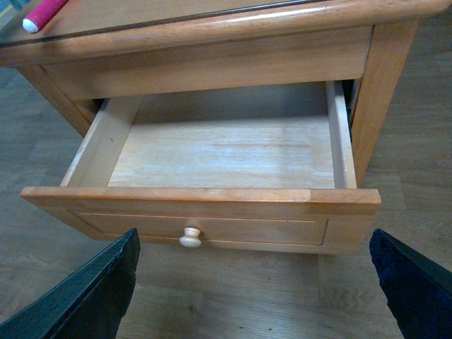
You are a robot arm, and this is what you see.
The vertical component of the round knob's offset from the gripper axis, in the wrist image, is 14.9cm down.
Straight-line range from the fingertips to the drawer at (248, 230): 20.7cm.
Along the gripper's pointing direction, the round knob lies ahead of the fingertips by 15.8cm.
The TCP must translate sideways to align with the round knob, by 4.9cm to the left.
